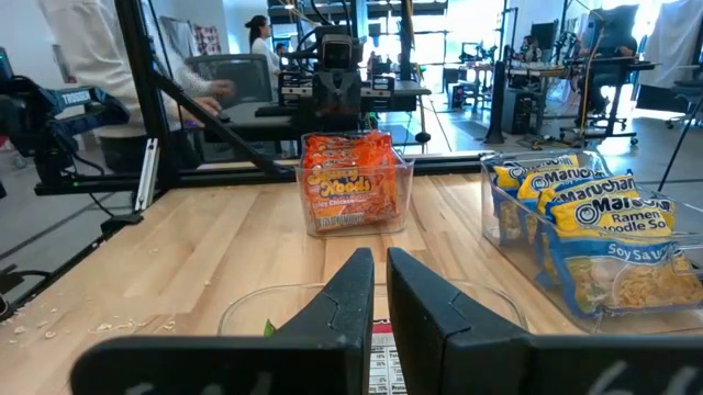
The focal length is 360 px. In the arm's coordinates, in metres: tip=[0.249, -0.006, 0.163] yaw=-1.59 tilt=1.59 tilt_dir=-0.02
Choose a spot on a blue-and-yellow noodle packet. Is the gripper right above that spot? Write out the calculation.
Blue-and-yellow noodle packet: pixel (613, 250)
Going straight down, the gripper lands: below the image
Gap right in the image ≈ 0.225 m
Gap up in the image ≈ 0.188 m
Image right, in the arm's axes = (cos(yaw), sin(yaw)) = (cos(-1.59), sin(-1.59)) = (-0.019, -1.000)
Image up, in the arm's axes = (-sin(yaw), cos(yaw)) = (1.000, -0.019)
Move = gap right * image right + gap up * image up = 0.225 * (-0.019, -1.000) + 0.188 * (1.000, -0.019) = (0.184, -0.229) m
Goal = tip + move = (0.249, -0.006) + (0.184, -0.229) = (0.433, -0.235) m
Distance to move = sqrt(0.184^2 + (-0.229)^2) = 0.294 m
Lined up (within 0.02 m)? 0.294 >= 0.02, so no
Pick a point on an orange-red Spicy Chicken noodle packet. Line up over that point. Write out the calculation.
Orange-red Spicy Chicken noodle packet: pixel (347, 181)
Going straight down, the gripper lands: below the image
Gap right in the image ≈ -0.016 m
Gap up in the image ≈ 0.405 m
Image right, in the arm's axes = (cos(yaw), sin(yaw)) = (cos(-1.59), sin(-1.59)) = (-0.019, -1.000)
Image up, in the arm's axes = (-sin(yaw), cos(yaw)) = (1.000, -0.019)
Move = gap right * image right + gap up * image up = -0.016 * (-0.019, -1.000) + 0.405 * (1.000, -0.019) = (0.405, 0.008) m
Goal = tip + move = (0.249, -0.006) + (0.405, 0.008) = (0.654, 0.002) m
Distance to move = sqrt(0.405^2 + 0.008^2) = 0.405 m
Lined up already (within 0.02 m)? 0.405 >= 0.02, so no
